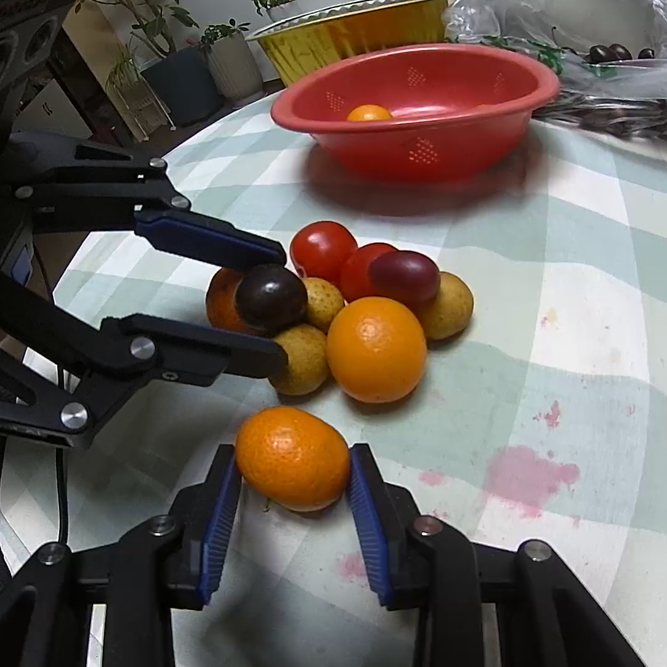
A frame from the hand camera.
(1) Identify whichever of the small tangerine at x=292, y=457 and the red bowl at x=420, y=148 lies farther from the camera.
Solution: The red bowl
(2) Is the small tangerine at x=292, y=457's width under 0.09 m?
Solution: Yes
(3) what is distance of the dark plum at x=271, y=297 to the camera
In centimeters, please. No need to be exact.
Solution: 13 cm
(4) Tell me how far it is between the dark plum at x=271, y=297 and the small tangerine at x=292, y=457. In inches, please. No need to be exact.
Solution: 2 in
